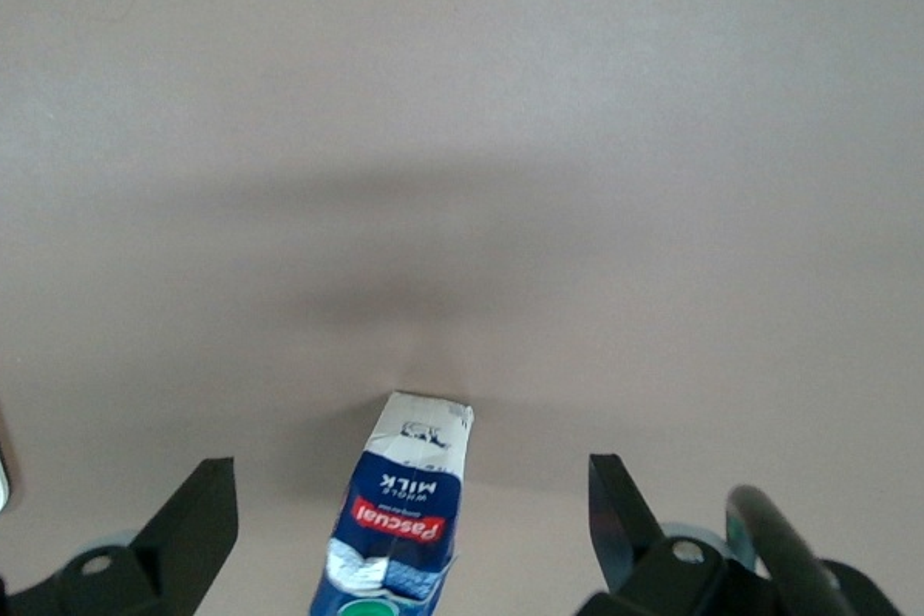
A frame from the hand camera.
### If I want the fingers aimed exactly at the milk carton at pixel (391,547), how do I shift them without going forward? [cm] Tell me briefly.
About 2.0 centimetres to the left and 12.0 centimetres down.

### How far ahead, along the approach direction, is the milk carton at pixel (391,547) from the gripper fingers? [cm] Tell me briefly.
Looks like 14.5 centimetres.

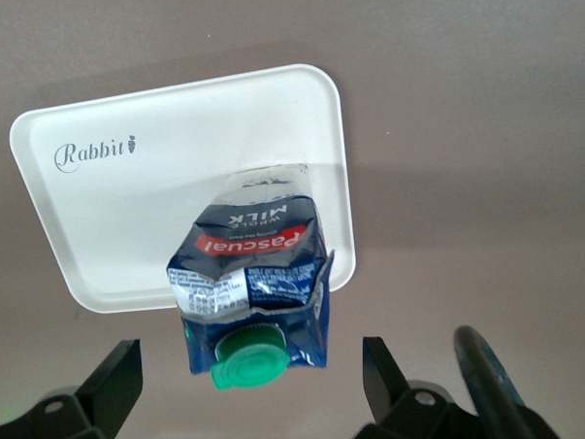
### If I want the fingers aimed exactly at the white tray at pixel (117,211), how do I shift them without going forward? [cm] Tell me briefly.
About 13.8 centimetres to the left and 3.4 centimetres up.

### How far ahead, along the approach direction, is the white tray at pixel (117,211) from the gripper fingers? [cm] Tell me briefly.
Looks like 19.8 centimetres.

